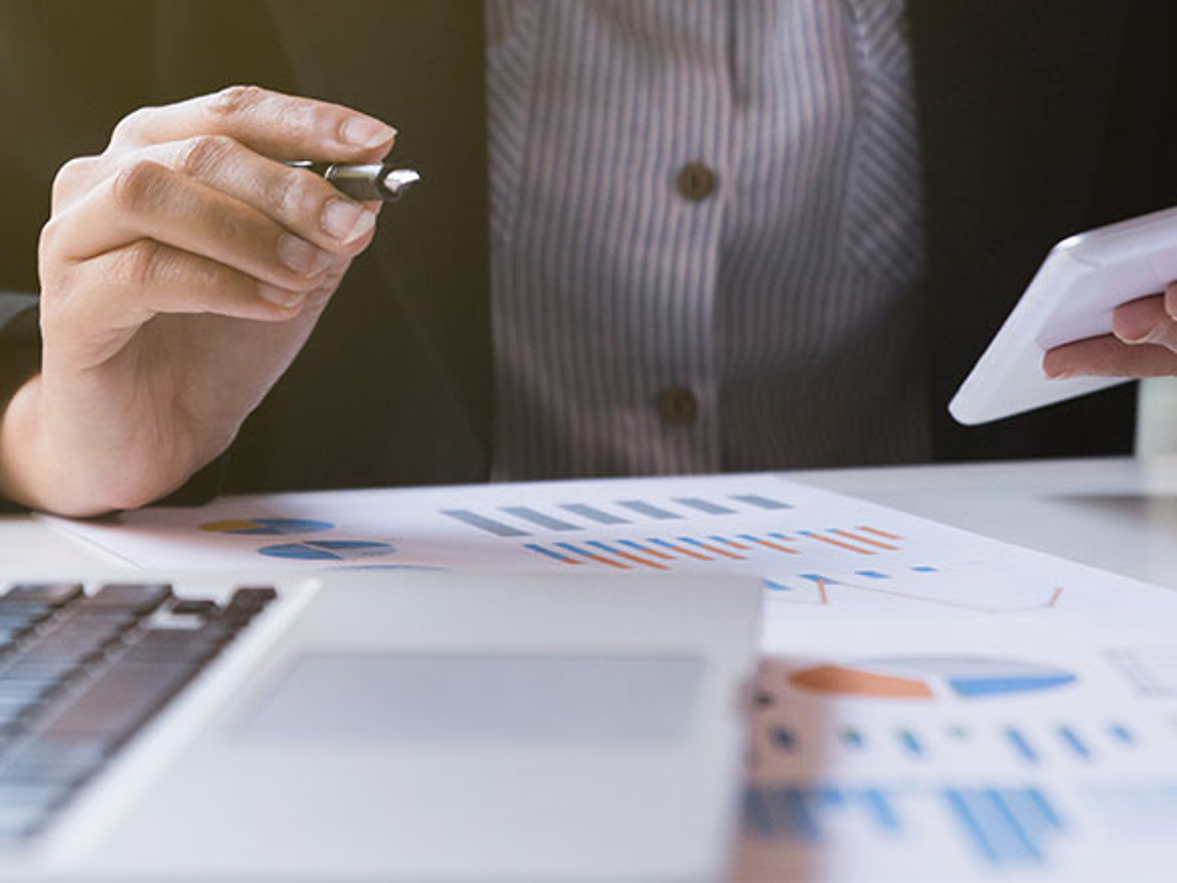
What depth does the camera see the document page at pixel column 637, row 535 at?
Around 594 mm.

